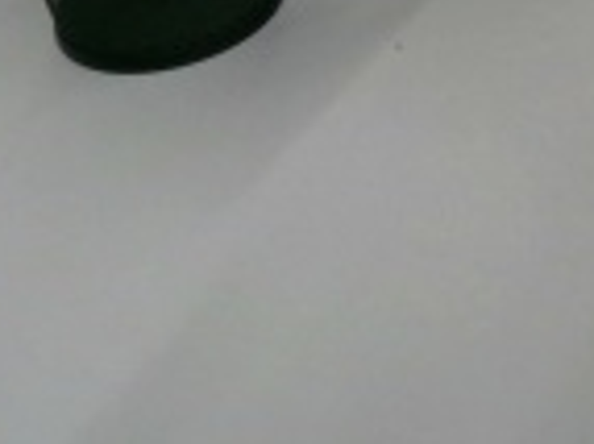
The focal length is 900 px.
**Figure out whether the spot at 459,155 or the spot at 504,2 is nearer the camera. Answer in a sentence.**
Between the spot at 504,2 and the spot at 459,155, the lens is nearest to the spot at 459,155.

**distance from camera to the spot at 550,188, in inches? No need to be exact. Answer in a sentence.**
Relative to the camera, the spot at 550,188 sits at a depth of 9 in.

**Need the closer of the spot at 567,64 and the spot at 583,226 to the camera. Answer in a sentence.**
The spot at 567,64 and the spot at 583,226 differ in depth, and the closer of them is the spot at 583,226.

